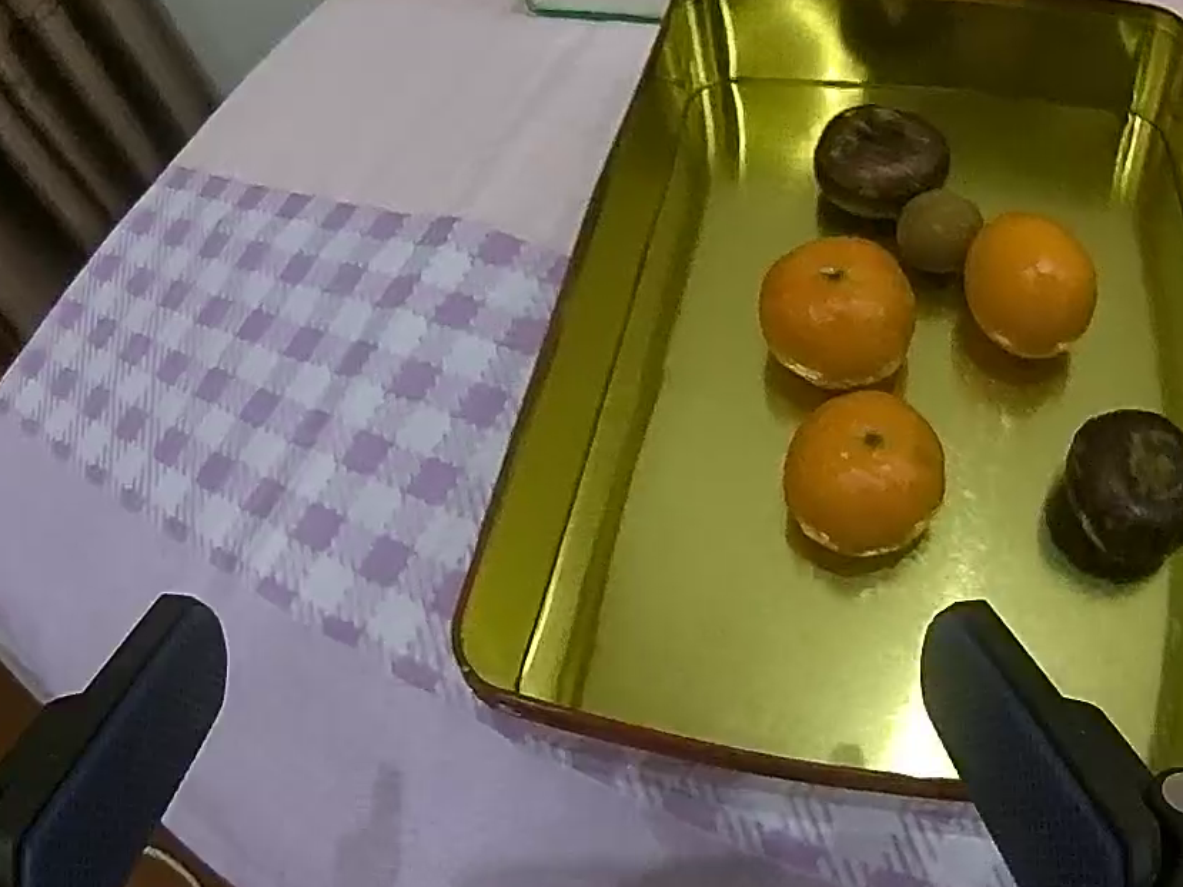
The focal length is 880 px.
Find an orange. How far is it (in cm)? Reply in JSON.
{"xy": [864, 479], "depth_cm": 18.8}
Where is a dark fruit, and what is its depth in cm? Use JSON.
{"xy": [879, 157], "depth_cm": 24.8}
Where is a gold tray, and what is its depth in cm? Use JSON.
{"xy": [641, 595], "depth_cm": 21.4}
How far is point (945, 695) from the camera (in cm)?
9.9
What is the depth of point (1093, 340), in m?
0.22
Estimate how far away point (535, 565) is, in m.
0.21
